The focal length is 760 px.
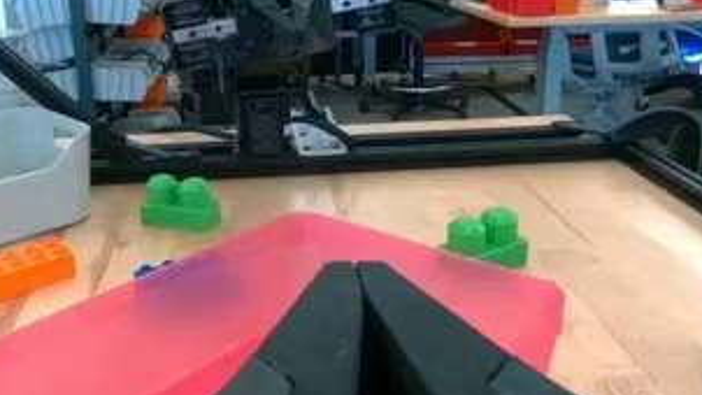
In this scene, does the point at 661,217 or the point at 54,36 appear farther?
the point at 54,36

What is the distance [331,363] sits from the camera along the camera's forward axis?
0.241 feet

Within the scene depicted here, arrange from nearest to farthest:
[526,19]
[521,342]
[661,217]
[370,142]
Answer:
[521,342] < [661,217] < [370,142] < [526,19]

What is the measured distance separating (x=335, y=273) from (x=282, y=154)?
2.180 ft

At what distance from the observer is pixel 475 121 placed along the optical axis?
0.91 meters

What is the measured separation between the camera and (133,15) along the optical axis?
281.7 cm

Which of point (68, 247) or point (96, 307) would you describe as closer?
point (96, 307)

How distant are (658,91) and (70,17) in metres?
2.71

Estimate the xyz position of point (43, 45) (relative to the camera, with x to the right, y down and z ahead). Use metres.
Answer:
(-1.161, -0.572, 2.707)

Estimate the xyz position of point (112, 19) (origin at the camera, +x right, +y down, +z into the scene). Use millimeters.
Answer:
(-914, -679, 2774)

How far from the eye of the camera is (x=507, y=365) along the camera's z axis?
75 mm

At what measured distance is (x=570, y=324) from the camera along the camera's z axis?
0.48 metres

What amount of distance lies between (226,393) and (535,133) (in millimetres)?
808

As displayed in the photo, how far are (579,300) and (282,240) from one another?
20.2 cm

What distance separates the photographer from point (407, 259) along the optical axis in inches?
17.23

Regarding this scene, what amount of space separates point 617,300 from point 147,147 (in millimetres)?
465

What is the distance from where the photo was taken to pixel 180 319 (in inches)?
16.14

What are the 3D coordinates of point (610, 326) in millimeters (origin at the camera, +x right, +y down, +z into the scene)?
(157, 78, 481)

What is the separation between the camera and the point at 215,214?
2.076 feet

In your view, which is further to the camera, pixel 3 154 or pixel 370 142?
pixel 370 142

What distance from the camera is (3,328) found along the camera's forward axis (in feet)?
1.54

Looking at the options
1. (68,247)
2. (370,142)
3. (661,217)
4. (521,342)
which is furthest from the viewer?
(370,142)

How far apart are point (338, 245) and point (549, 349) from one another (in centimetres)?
14.2
